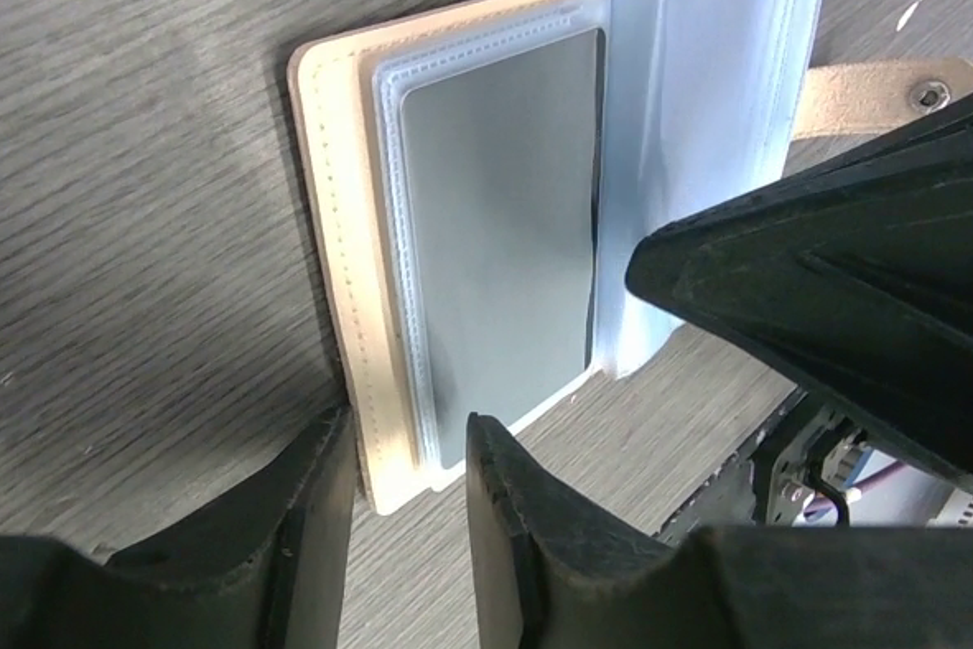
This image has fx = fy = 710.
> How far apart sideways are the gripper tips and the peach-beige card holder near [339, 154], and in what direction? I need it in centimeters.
left: 1.0
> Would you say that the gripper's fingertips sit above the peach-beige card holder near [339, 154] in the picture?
no
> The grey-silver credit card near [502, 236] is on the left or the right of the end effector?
right
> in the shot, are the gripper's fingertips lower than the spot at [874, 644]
no
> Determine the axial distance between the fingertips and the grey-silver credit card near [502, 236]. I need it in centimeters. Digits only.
3.3
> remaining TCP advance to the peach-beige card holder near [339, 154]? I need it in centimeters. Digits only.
1.9
